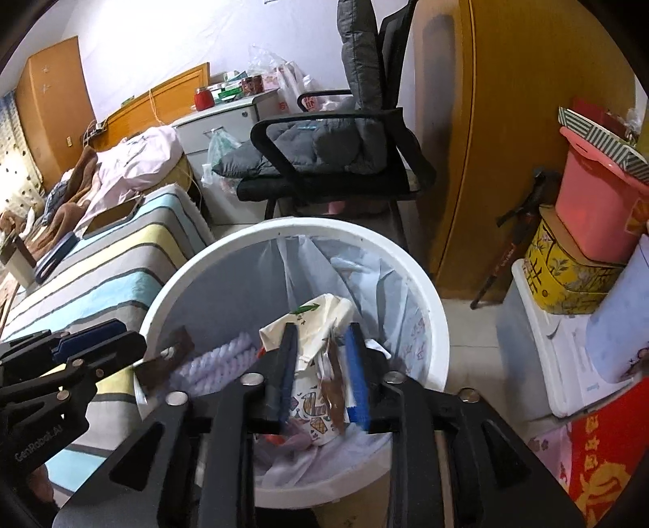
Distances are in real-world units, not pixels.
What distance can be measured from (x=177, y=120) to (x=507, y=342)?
143.2 centimetres

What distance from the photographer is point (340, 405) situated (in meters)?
0.195

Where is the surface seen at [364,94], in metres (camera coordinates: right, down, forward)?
(0.087, -0.331, 0.381)

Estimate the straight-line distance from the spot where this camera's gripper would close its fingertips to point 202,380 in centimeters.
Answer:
11.1

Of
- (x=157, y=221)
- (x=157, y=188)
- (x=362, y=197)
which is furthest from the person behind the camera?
(x=157, y=188)

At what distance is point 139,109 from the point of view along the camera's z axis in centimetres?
106.8

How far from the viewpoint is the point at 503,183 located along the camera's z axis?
41.0 cm

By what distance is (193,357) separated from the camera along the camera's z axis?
0.204 m

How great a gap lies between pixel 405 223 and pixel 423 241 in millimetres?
194

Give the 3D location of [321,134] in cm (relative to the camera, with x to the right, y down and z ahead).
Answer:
(0.7, -28.1, 46.6)

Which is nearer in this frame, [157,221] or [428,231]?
[157,221]

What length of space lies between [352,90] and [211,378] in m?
0.528

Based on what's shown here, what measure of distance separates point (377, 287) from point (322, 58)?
117.0cm

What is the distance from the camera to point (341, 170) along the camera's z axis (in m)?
0.525

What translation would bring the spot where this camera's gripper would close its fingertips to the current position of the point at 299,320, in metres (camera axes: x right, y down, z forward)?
(-0.020, 0.012, 0.110)

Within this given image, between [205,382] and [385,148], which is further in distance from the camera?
[385,148]

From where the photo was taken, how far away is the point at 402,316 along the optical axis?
202 mm

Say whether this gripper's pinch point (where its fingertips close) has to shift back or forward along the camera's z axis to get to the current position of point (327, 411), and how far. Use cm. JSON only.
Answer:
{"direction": "forward", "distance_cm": 6.9}

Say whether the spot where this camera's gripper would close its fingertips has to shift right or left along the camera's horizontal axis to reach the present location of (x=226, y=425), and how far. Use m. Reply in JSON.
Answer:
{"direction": "left", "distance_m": 0.026}

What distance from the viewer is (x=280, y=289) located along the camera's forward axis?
0.272m

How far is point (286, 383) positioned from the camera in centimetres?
8.0

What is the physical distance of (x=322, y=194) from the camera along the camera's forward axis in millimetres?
540

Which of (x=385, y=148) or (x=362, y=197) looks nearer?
(x=385, y=148)

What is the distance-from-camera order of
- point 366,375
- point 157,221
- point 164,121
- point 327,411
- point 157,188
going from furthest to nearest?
point 164,121 > point 157,188 > point 157,221 > point 327,411 > point 366,375

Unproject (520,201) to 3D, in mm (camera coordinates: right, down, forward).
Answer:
(467, -157, 421)

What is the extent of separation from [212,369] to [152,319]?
6.9 cm

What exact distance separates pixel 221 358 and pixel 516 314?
68.0cm
